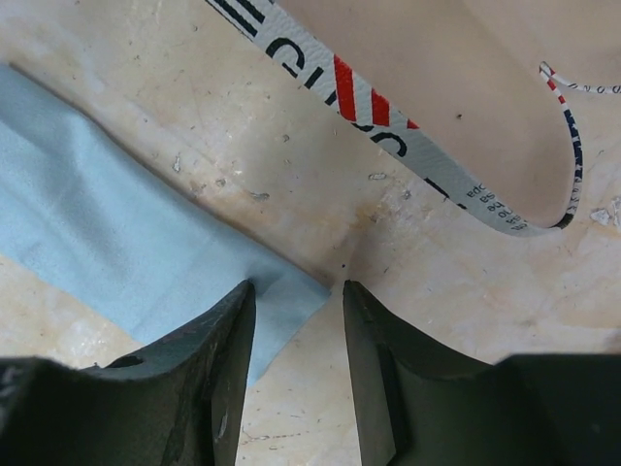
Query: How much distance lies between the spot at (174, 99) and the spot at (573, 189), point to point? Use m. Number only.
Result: 0.126
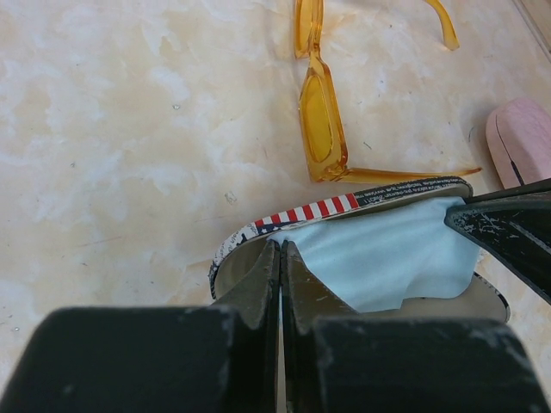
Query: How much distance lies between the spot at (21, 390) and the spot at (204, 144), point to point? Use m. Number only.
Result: 0.176
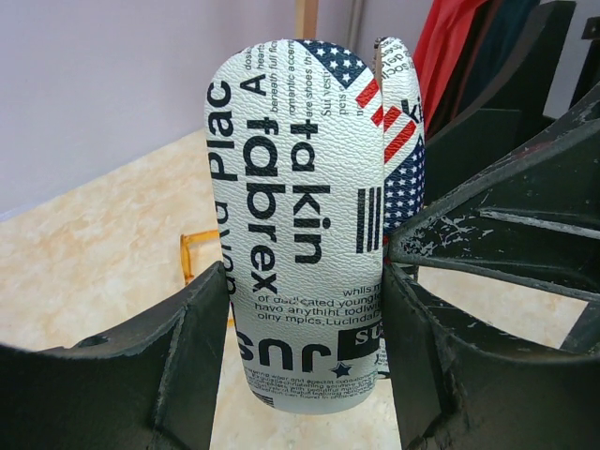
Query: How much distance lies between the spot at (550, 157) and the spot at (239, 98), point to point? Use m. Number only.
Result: 0.098
